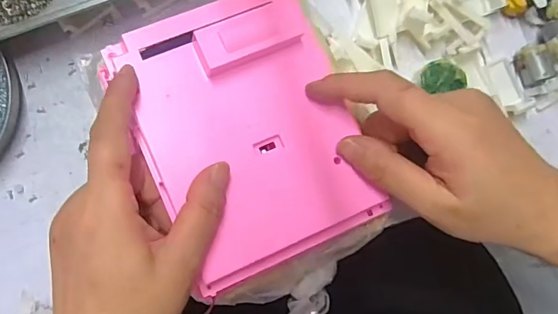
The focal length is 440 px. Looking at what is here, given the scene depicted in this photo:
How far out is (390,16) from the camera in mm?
323

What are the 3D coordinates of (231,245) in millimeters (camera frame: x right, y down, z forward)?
(-28, 50, 245)

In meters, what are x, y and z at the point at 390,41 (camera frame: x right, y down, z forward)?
(0.077, -0.082, 0.323)

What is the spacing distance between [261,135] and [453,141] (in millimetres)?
99

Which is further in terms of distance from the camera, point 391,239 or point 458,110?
point 391,239

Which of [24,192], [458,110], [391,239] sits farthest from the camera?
[391,239]

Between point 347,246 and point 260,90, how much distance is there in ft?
0.383

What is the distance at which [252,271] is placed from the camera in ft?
0.833

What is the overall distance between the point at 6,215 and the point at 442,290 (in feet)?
1.101

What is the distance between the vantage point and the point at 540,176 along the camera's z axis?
0.247 meters

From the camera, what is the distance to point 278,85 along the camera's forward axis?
0.262m

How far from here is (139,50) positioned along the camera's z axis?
0.792 ft

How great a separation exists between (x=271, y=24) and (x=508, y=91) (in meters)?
0.192

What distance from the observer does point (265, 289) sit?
0.290 m

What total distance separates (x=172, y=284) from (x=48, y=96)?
0.192m

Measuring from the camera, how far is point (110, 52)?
0.251m

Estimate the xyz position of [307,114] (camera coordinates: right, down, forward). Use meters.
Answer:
(0.015, -0.025, 0.264)

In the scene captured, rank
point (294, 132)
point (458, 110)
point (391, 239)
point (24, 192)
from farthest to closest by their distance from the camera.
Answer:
point (391, 239) > point (24, 192) > point (294, 132) > point (458, 110)

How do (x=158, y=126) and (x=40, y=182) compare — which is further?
(x=40, y=182)

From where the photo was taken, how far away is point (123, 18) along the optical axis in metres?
0.313

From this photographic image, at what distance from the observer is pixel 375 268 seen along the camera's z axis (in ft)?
1.217

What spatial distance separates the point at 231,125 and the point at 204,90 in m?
0.026

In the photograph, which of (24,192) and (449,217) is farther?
(24,192)
